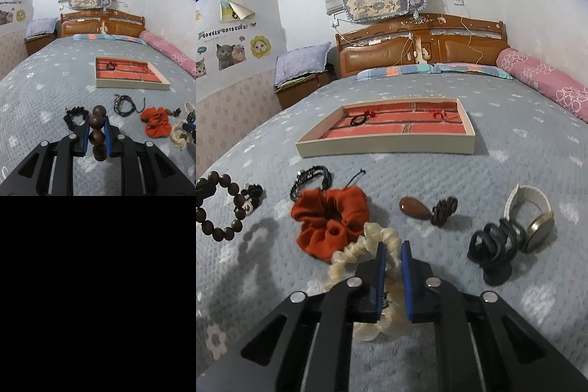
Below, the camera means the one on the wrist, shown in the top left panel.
[INFO] d_depth(pixel (161,61), pixel (118,140)) (cm): 59.1
[INFO] pixel (164,134) depth value (cm): 17.5
[INFO] proximity winner pixel (142,110) vs pixel (98,46): pixel (142,110)
[INFO] distance camera to the black scrunchie at (75,116) (cm): 23.4
